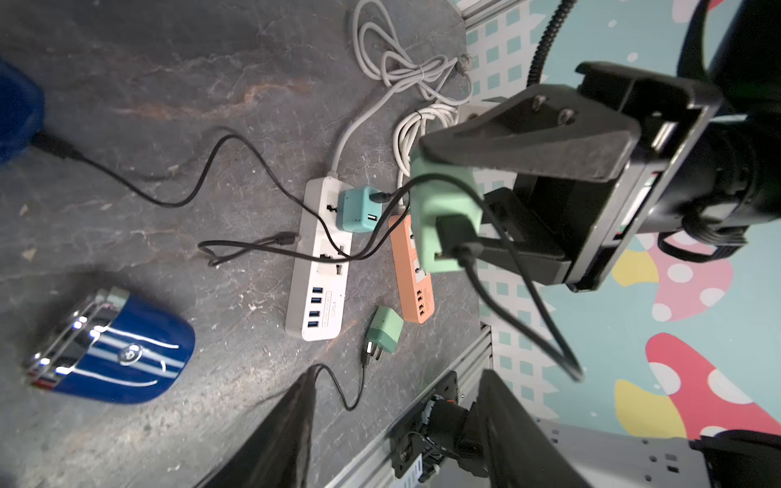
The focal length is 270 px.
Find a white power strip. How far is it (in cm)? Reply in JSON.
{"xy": [315, 303], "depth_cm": 27.0}
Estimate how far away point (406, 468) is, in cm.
41.2
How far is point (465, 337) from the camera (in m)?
0.602
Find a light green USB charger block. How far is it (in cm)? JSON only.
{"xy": [437, 199], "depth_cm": 11.5}
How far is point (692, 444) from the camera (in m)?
0.264
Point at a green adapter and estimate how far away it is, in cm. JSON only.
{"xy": [383, 332], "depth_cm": 35.5}
